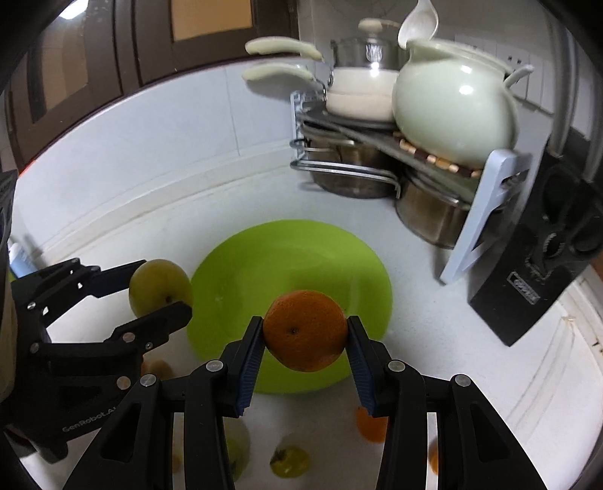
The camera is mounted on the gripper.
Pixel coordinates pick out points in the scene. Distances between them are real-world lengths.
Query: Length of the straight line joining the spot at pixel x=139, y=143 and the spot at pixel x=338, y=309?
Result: 46.7 centimetres
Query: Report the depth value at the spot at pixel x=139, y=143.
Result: 32.1 centimetres
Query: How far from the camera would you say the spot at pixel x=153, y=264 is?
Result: 12.8 centimetres
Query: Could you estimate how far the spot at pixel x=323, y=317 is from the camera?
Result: 10.1 centimetres
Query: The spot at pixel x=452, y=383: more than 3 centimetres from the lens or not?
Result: yes
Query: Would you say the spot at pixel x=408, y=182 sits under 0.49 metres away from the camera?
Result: yes
